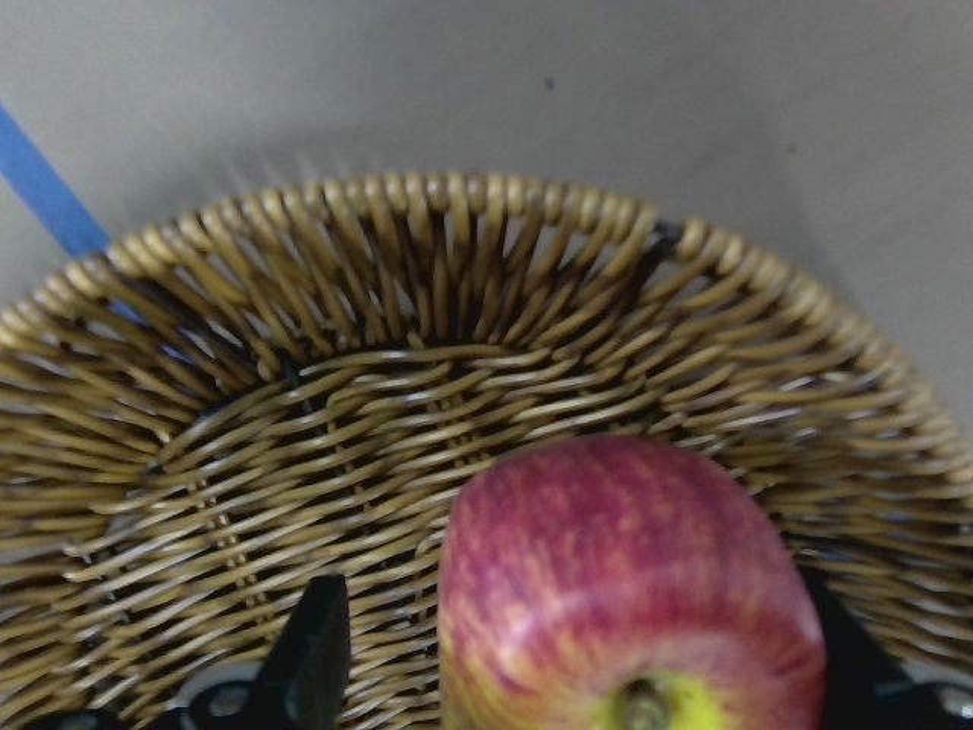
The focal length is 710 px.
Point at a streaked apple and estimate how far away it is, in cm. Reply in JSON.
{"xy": [622, 593], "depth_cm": 11.1}
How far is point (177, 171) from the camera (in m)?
0.146
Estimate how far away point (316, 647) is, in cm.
11.5
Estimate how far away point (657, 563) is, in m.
0.112
